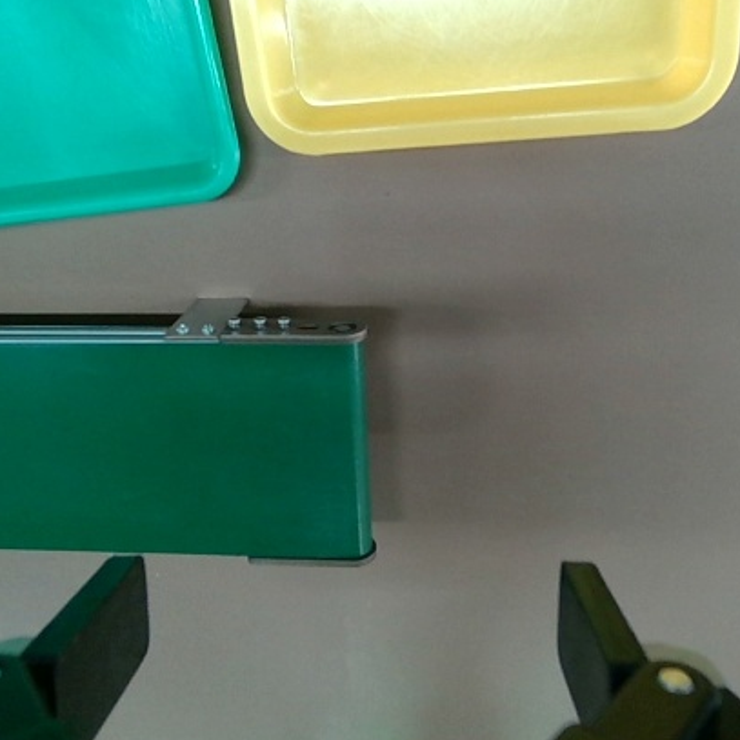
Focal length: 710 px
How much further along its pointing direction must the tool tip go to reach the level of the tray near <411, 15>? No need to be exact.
Something like 25 cm.
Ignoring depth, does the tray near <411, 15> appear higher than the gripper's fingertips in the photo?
Yes.
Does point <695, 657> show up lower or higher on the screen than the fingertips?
Point <695, 657> is lower in the image.
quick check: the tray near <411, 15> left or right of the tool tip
Pretty sure it's right.
